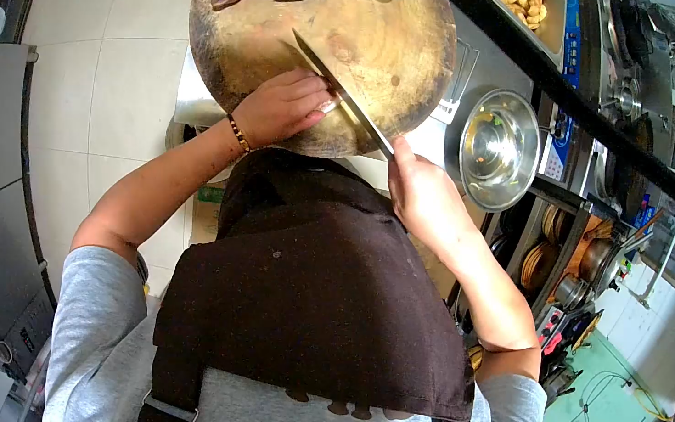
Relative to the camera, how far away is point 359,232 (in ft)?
0.850

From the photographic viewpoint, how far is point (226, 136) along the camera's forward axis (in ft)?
1.019

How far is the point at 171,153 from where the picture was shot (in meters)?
0.277

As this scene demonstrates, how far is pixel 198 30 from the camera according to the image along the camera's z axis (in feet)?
0.953

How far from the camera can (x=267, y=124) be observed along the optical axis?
1.038 ft

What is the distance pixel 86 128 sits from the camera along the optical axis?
2.953 ft

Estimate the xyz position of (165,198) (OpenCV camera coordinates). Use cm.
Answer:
(-19.7, -1.4, 28.0)

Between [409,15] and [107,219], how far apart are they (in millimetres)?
498

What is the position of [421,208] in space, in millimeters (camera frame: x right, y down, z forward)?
(82, -2, 264)

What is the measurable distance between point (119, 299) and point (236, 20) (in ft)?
1.194

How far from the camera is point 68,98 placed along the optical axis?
2.603 feet

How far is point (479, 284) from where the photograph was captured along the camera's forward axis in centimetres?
26.9

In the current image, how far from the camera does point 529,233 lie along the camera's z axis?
1.240 m

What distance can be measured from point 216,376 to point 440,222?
9.08 inches

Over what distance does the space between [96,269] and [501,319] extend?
428mm

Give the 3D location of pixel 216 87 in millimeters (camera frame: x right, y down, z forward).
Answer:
(-161, -170, 332)
